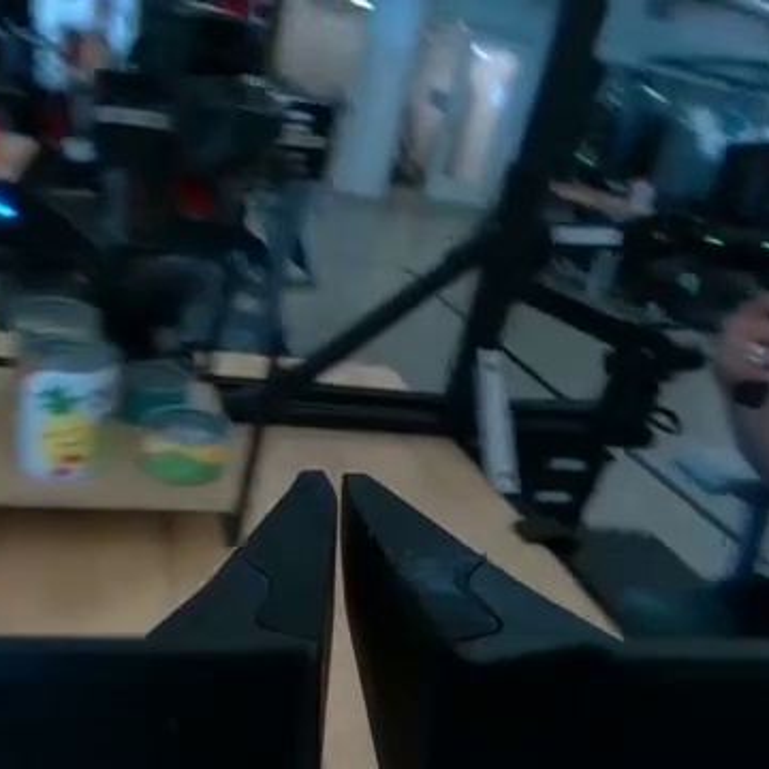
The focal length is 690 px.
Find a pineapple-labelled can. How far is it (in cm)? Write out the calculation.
Pixel: (65, 404)
Endpoints: (55, 478), (76, 341)
Size in the image = sqrt((76 - 55)^2 + (478 - 341)^2) = 139 px
Physical size: about 9.8 cm
Distance = focal length * physical size / size in the image = 690 * 9.8 / 139 = 48.6 cm
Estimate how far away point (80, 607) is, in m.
0.445
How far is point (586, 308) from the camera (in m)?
0.827
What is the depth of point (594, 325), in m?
0.829
